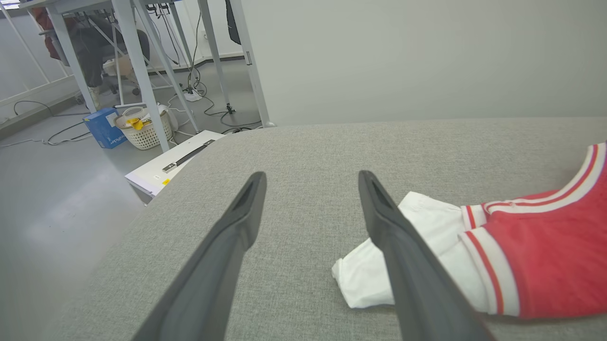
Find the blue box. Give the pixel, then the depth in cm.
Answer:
(105,128), 117 cm
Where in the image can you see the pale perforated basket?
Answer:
(147,135)
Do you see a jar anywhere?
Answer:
no
